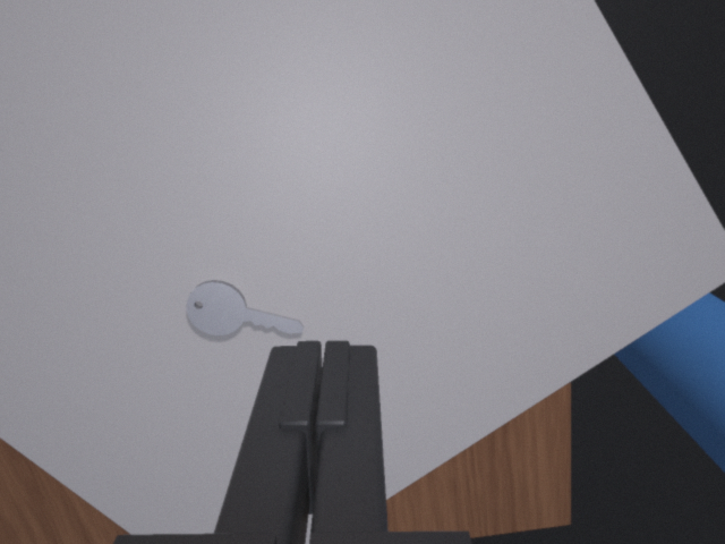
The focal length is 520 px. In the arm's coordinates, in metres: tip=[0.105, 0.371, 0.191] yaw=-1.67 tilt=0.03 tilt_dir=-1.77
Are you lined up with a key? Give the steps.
Key: pixel (230, 311)
Spot straight below the gripper: (332, 249)
Error right in the image ≈ -0.048 m
Error up in the image ≈ -0.029 m
Image right, in the arm's axes = (cos(yaw), sin(yaw)) = (cos(-1.67), sin(-1.67)) = (-0.099, -0.995)
Image up, in the arm's axes = (-sin(yaw), cos(yaw)) = (0.995, -0.099)
Move = error right × image right + error up × image up = -0.048 × (-0.099, -0.995) + (-0.029) × (0.995, -0.099) = (-0.024, 0.051) m
New position = tip + move = (0.105, 0.371) + (-0.024, 0.051) = (0.081, 0.422) m
Length of the move = √((-0.024)² + 0.051²) = 0.056 m
Lined up (within 0.02 m)? 0.056 ≥ 0.02, so no
